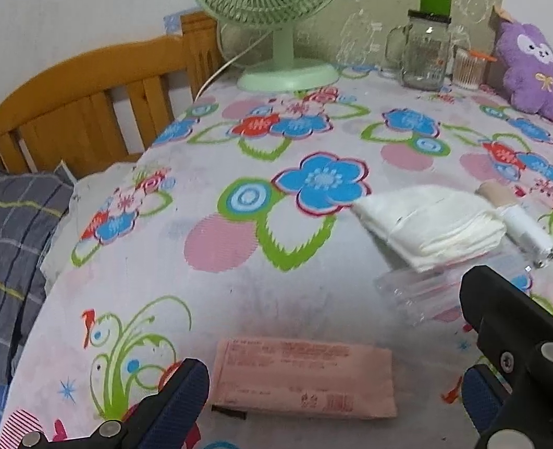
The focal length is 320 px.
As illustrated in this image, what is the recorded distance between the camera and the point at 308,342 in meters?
0.156

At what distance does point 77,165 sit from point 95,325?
2.594 ft

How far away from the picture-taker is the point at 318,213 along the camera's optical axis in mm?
243

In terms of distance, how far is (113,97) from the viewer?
680 mm

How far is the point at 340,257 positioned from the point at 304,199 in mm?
68

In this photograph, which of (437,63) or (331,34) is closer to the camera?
(437,63)

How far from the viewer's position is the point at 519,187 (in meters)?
0.255

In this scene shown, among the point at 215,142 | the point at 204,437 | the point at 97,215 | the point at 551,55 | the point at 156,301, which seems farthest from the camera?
the point at 551,55

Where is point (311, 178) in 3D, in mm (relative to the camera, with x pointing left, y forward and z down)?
(-30, 279, -40)

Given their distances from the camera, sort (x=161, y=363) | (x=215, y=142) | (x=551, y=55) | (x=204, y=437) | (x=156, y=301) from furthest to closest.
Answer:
(x=551, y=55) → (x=215, y=142) → (x=156, y=301) → (x=161, y=363) → (x=204, y=437)

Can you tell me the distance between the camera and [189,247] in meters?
0.231

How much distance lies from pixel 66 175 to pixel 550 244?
1.000m

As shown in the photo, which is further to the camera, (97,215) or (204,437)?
(97,215)

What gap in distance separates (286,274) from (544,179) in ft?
1.011

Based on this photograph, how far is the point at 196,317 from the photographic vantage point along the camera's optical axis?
0.185m

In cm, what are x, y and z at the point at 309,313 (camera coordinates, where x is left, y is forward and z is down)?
(-1.8, 17.9, 5.1)

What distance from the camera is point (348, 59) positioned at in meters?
0.585

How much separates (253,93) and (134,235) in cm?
32.0

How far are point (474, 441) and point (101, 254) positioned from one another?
11.27 inches

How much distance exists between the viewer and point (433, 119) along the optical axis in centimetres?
37.5

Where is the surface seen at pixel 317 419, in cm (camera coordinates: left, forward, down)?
(-1.7, 13.2, 9.3)

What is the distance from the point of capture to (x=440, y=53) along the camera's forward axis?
16.58 inches

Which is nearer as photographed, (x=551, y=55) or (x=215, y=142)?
(x=215, y=142)
